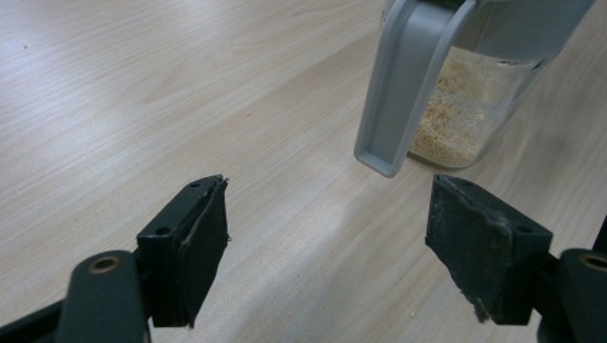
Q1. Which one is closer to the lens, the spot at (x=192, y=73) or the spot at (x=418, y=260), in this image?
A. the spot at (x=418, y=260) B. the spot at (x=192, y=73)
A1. A

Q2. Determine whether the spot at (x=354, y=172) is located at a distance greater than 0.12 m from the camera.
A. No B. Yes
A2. B

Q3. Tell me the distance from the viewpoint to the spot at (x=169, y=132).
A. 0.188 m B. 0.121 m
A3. A

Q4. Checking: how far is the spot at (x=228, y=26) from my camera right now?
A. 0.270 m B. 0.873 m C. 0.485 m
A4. A

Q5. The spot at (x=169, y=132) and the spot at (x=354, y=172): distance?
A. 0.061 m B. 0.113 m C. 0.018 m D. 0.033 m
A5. B

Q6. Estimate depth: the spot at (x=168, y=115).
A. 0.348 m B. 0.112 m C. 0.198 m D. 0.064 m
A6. C

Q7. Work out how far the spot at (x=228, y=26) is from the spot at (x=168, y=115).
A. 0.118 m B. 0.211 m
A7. A

